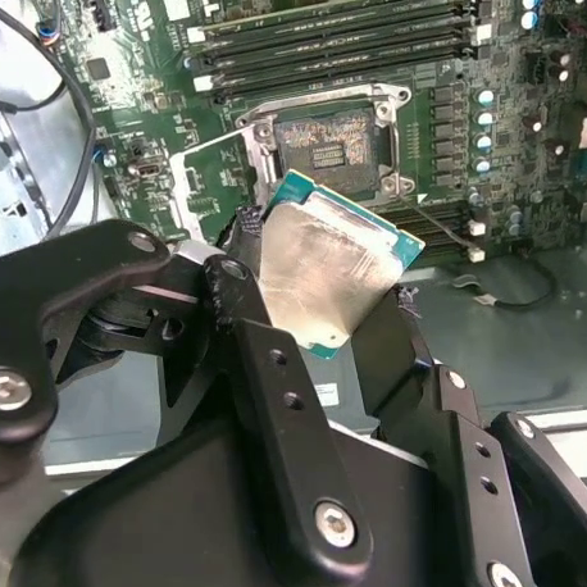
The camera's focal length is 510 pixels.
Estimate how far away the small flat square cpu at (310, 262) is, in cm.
15.4
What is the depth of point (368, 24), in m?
0.268
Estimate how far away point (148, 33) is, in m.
0.275
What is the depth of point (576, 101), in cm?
28.6
